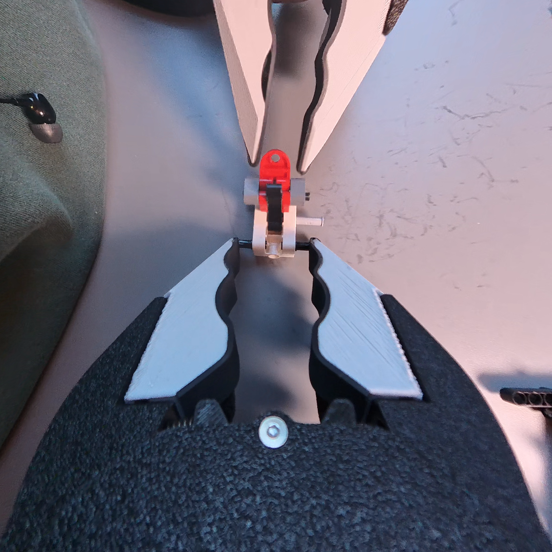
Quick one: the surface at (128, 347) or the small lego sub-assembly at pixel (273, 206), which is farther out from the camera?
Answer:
The farther one is the small lego sub-assembly at pixel (273, 206).
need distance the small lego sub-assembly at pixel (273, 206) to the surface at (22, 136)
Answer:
12.6 cm
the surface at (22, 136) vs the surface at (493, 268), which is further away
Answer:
The surface at (493, 268) sits farther back.
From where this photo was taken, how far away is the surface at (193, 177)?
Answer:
16.3 cm, roughly.
